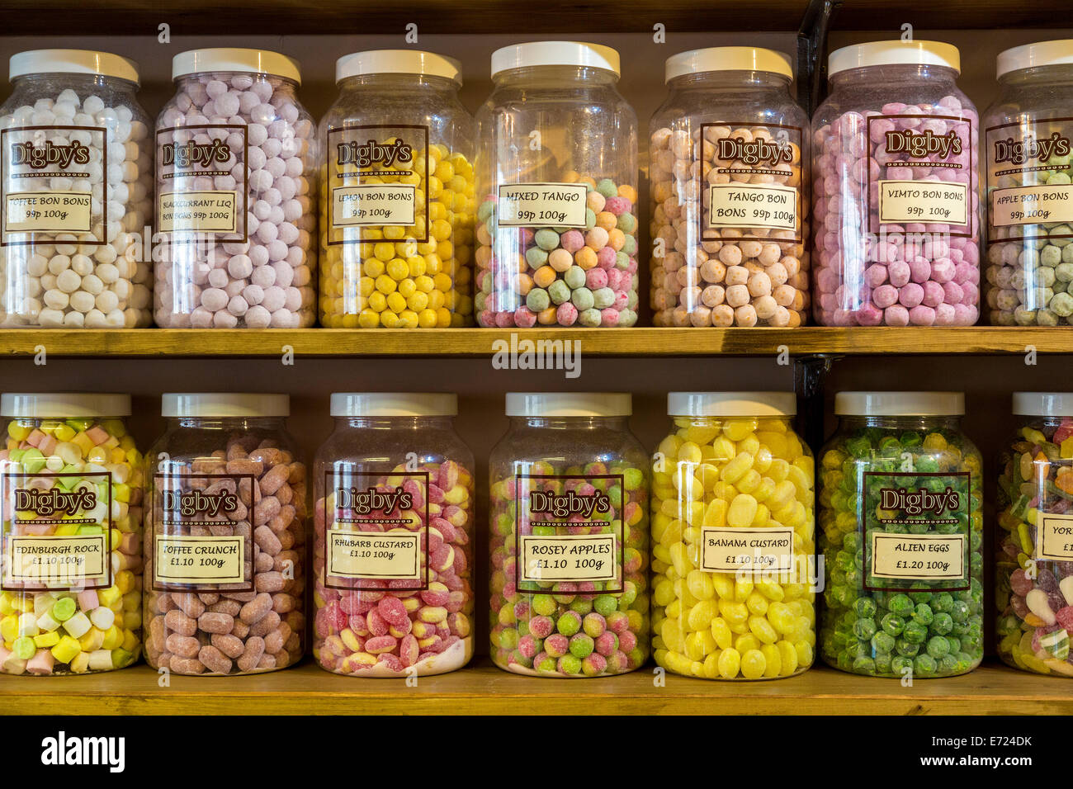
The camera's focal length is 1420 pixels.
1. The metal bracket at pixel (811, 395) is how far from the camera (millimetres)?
1450 mm
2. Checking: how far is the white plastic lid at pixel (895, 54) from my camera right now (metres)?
1.295 m
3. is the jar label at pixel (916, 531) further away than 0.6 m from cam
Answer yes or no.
yes
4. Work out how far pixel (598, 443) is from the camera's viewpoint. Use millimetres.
1343 mm
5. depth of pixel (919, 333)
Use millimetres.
1254 mm
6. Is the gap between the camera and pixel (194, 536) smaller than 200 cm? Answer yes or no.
yes
